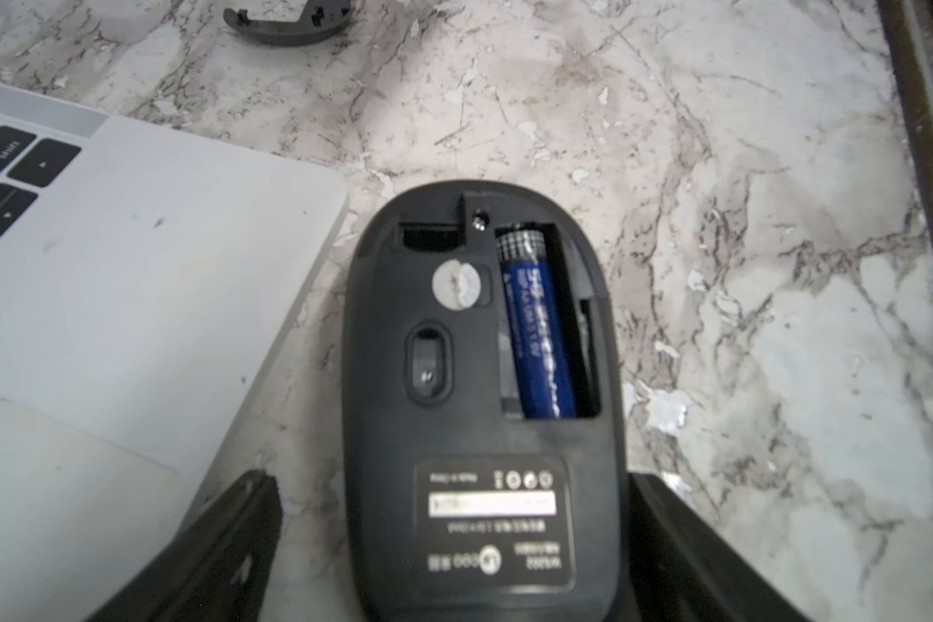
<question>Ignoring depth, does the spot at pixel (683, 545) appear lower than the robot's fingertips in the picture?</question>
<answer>Yes.</answer>
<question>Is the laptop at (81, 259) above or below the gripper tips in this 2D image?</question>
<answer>The laptop at (81, 259) appears above the gripper tips in the 2D image.</answer>
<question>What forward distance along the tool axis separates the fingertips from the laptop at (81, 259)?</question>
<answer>Close to 0.047 m.</answer>
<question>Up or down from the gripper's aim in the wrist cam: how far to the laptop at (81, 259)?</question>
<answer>I'd say 0.031 m up.</answer>
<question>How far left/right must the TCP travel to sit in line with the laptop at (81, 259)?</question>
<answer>0.107 m to the left, roughly.</answer>
